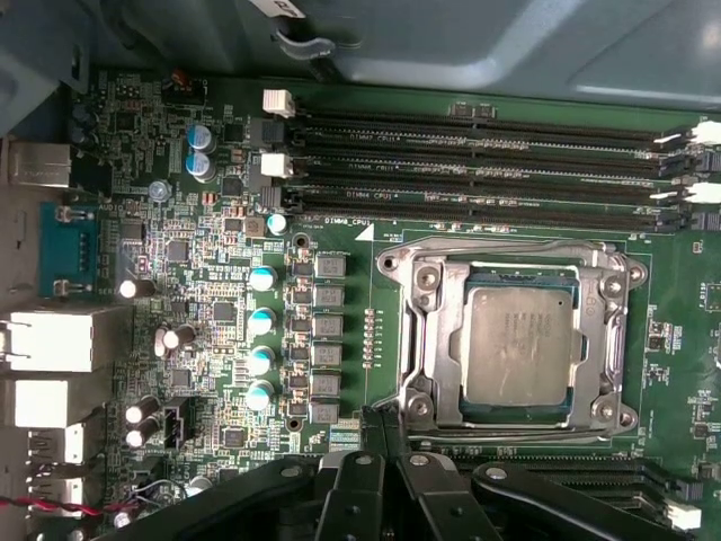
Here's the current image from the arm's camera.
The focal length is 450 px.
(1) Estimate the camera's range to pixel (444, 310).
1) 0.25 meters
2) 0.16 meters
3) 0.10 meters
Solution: 2)
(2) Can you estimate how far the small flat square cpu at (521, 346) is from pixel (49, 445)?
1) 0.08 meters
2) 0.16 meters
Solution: 2)
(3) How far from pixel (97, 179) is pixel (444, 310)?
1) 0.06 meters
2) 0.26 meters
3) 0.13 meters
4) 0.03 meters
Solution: 3)
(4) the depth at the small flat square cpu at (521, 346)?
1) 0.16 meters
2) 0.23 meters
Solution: 1)
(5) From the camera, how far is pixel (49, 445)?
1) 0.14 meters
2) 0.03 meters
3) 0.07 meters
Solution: 1)
